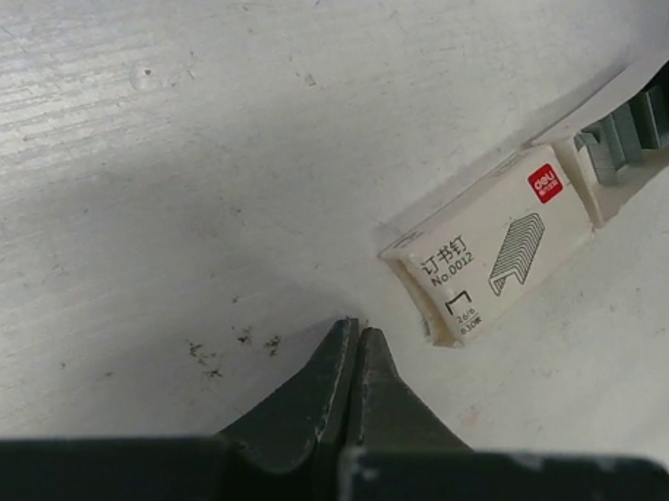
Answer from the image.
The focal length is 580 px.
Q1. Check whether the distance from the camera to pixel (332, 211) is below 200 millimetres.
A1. Yes.

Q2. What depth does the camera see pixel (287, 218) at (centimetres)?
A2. About 14.3 centimetres.

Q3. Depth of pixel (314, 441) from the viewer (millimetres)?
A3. About 75 millimetres.

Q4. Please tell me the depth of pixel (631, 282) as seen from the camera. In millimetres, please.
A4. About 187 millimetres.

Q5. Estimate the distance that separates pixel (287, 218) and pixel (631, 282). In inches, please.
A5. About 4.8 inches.

